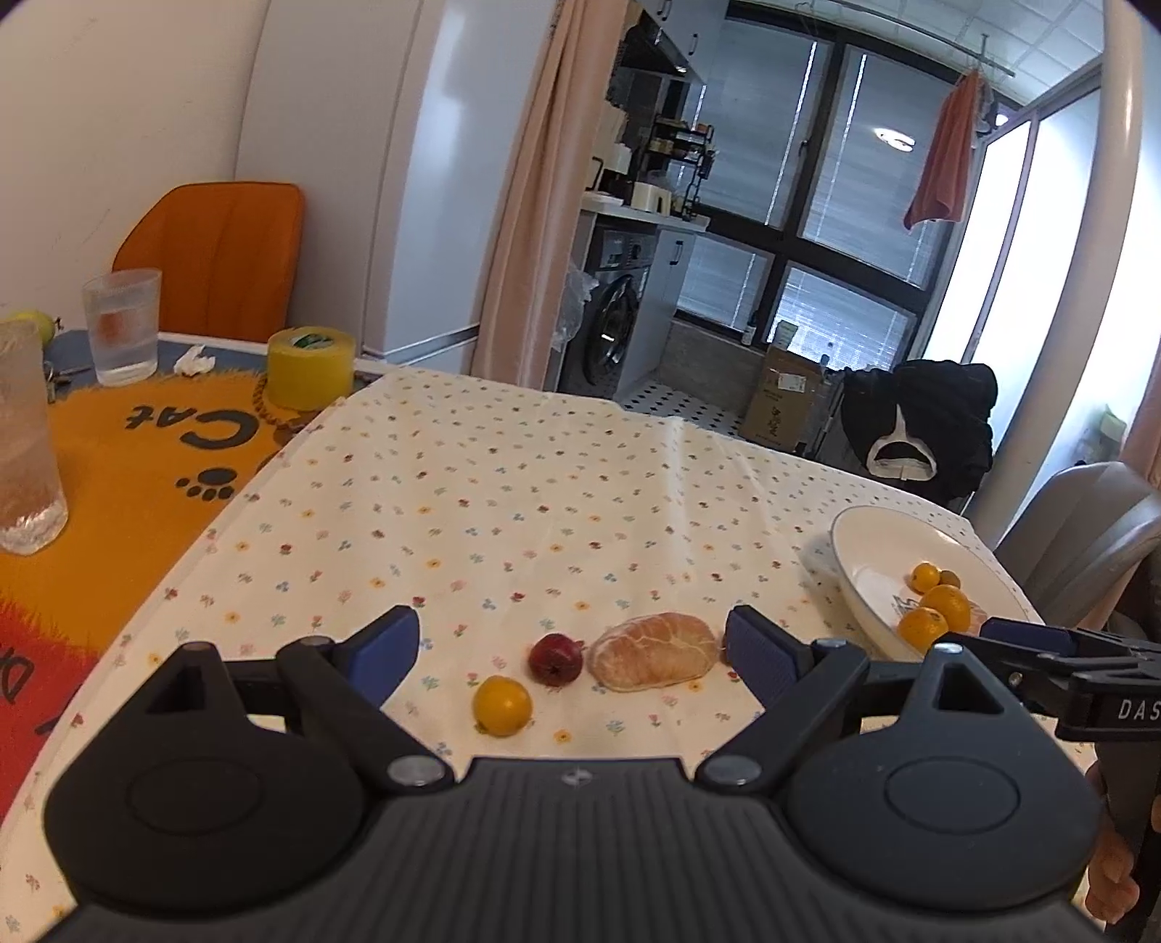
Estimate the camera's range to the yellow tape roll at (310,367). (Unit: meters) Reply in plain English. Relative to the camera, the yellow tape roll at (310,367) sits at a depth of 0.396 m.
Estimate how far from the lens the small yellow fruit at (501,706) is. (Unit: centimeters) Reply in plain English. The z-distance from the camera to the small yellow fruit at (501,706) is 21.2 cm.
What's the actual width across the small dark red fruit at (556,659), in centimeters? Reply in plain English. A grasp on the small dark red fruit at (556,659) requires a jaw opening of about 2.6 cm.
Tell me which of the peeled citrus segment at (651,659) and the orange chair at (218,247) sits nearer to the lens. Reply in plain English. For the peeled citrus segment at (651,659) versus the orange chair at (218,247), closer to the camera is the peeled citrus segment.
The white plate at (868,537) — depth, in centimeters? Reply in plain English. The range from the camera to the white plate at (868,537) is 39.2 cm.
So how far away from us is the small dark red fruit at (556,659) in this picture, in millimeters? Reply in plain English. The small dark red fruit at (556,659) appears at a camera distance of 239 mm.
